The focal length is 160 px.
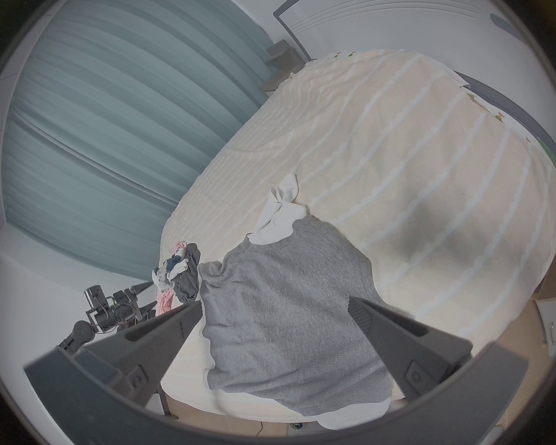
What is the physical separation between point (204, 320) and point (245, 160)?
719 millimetres

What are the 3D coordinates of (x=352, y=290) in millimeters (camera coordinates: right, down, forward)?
(139, 126, 261)

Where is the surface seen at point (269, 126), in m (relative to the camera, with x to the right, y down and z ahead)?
(-0.040, -0.489, 0.722)

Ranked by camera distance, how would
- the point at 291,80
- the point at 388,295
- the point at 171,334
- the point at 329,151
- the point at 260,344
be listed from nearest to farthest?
the point at 171,334 < the point at 388,295 < the point at 260,344 < the point at 329,151 < the point at 291,80

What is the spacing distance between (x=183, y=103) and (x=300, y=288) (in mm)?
1488

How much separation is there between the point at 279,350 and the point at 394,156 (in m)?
0.482

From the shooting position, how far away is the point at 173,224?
119.4 centimetres

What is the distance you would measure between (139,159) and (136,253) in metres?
1.264

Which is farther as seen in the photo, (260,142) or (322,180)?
(260,142)

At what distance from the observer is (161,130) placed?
985 millimetres

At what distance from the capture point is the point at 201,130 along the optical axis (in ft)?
3.772

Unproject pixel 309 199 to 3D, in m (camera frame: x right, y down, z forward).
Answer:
(0.080, -0.060, 0.395)

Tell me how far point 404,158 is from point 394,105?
0.456 ft

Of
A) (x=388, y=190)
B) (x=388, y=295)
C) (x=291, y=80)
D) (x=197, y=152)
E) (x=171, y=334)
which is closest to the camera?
(x=171, y=334)

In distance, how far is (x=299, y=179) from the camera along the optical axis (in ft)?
1.437

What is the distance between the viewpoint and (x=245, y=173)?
68.1 centimetres

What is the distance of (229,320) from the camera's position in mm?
396

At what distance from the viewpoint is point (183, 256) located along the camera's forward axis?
0.718 m

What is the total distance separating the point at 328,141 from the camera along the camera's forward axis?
401mm

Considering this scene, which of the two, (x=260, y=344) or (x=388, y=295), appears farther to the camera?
(x=260, y=344)

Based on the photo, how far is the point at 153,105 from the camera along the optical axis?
0.828 metres

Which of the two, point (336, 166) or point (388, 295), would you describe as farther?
point (336, 166)

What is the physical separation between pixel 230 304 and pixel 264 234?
23.5cm
